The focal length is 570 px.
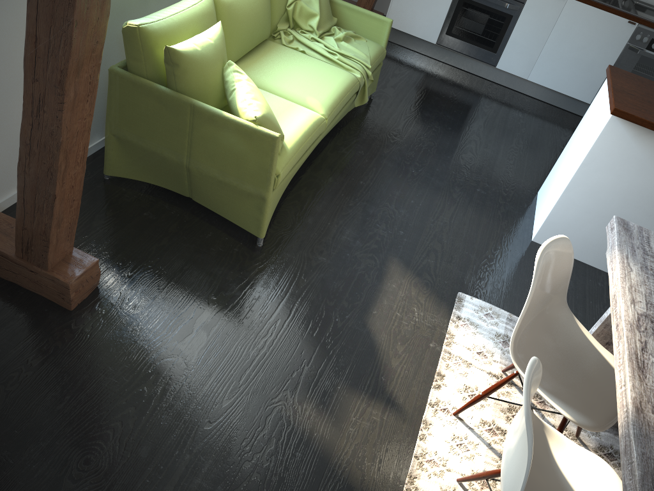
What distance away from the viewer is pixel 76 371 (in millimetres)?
2047

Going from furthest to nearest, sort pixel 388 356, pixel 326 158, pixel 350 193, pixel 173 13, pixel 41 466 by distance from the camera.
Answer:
pixel 326 158
pixel 350 193
pixel 173 13
pixel 388 356
pixel 41 466

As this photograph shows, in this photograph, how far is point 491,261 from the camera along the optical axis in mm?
3171

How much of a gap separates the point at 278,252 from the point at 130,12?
55.5 inches

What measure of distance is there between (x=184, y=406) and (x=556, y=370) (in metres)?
1.36

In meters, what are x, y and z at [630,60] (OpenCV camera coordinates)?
(2.54, -1.55, 4.74)

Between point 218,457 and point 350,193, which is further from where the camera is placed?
point 350,193

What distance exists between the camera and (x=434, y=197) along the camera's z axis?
3.52 metres

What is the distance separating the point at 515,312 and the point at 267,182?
1422 mm

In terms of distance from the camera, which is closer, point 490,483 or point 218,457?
point 218,457

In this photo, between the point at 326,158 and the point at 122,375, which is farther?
the point at 326,158

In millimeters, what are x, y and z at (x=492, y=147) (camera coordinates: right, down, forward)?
(1243, -735, 4249)

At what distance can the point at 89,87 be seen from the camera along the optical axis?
1733 mm

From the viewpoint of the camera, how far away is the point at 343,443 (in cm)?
209

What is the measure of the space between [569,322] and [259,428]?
4.16 ft

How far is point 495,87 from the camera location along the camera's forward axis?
5.19 meters

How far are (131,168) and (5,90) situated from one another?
26.9 inches

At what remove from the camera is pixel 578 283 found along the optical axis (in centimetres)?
322

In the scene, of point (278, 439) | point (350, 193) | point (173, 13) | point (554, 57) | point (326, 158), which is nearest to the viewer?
point (278, 439)

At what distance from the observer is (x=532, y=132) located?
464cm

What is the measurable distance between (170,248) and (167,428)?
36.3 inches

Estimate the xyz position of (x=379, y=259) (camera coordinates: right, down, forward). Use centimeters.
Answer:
(27, 7, 294)

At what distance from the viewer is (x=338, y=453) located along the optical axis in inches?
81.0
